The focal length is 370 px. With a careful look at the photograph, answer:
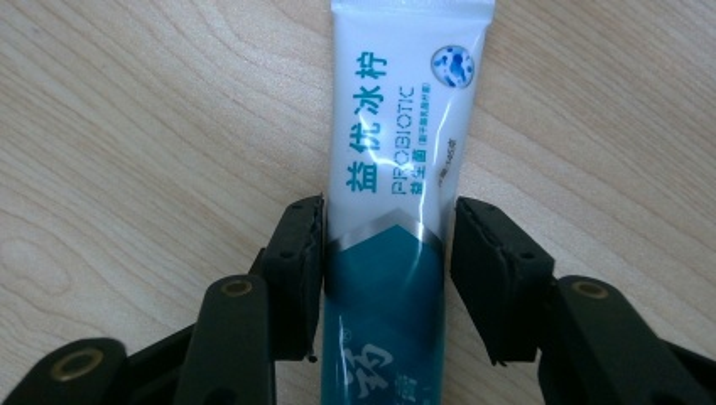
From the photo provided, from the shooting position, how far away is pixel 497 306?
0.072m

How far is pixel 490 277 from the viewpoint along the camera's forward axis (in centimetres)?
7.4

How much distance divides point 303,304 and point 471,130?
0.075m

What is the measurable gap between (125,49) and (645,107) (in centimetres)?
16.0

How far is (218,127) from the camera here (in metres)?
0.112

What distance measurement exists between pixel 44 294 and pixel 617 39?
0.192 metres

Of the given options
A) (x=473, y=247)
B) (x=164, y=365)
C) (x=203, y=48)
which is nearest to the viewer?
(x=164, y=365)

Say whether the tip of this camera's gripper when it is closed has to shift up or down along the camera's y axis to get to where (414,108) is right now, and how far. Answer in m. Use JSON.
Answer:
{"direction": "up", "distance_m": 0.031}

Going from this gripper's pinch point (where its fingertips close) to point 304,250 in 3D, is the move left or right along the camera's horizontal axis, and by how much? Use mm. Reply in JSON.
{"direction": "left", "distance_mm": 19}

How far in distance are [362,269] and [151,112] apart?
83mm

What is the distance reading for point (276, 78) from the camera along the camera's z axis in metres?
0.111

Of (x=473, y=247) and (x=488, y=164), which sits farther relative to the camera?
(x=488, y=164)

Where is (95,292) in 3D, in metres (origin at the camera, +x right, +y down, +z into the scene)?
(-0.081, 0.028, 0.112)

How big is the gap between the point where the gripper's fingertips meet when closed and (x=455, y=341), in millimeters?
42

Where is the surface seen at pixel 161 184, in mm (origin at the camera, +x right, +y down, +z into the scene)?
(-60, -5, 112)

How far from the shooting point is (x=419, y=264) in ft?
0.260

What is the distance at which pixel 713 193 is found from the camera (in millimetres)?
112

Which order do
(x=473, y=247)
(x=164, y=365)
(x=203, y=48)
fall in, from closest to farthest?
(x=164, y=365), (x=473, y=247), (x=203, y=48)

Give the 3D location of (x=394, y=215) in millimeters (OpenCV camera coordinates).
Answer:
(8, 3, 80)

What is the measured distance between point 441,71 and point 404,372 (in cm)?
7.4

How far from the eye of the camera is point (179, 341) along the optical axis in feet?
0.206

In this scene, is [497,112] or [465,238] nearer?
[465,238]

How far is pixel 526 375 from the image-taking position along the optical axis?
0.368 feet

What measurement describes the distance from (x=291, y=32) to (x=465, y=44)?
0.169 feet

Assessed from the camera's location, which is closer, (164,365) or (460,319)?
(164,365)

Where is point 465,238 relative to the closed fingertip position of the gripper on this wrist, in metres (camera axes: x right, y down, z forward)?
(0.016, 0.002, -0.028)

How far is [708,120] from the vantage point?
4.38 inches
